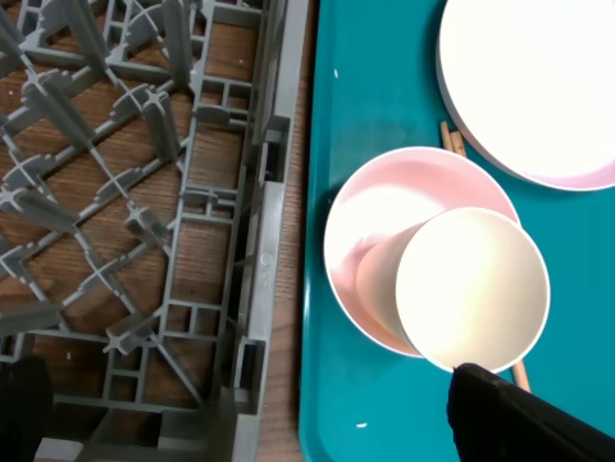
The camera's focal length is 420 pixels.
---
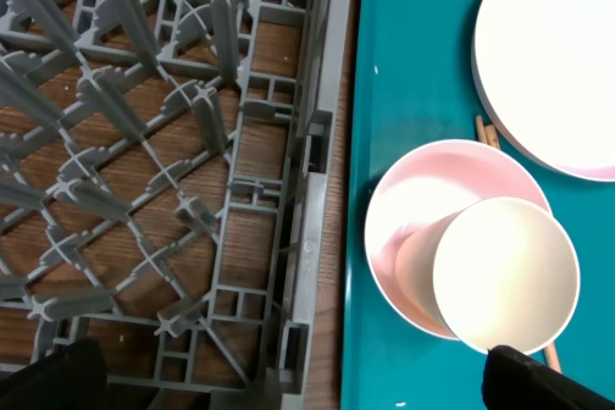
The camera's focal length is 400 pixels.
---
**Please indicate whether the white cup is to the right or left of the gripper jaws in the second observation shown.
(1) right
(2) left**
(1) right

